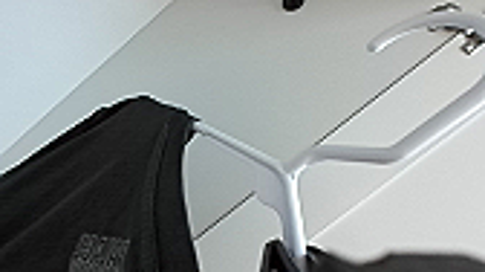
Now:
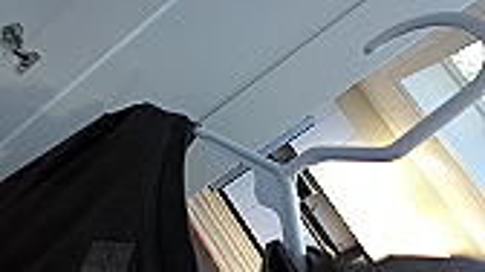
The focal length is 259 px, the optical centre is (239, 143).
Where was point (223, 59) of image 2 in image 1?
out of view
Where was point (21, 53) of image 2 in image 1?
out of view
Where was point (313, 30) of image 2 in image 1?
out of view
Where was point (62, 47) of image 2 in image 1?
out of view
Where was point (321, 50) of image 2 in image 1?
out of view
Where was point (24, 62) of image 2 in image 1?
out of view
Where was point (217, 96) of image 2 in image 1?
out of view
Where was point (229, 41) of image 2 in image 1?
out of view
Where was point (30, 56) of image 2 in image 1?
out of view
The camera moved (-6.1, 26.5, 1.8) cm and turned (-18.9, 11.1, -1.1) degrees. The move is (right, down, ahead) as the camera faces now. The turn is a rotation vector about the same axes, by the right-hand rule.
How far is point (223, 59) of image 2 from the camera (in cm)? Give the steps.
Match in image 1: out of view, so can't triangulate
Estimated depth ~ 41.8 cm
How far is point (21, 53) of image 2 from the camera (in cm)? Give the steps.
Match in image 1: out of view, so can't triangulate
Estimated depth ~ 42.9 cm
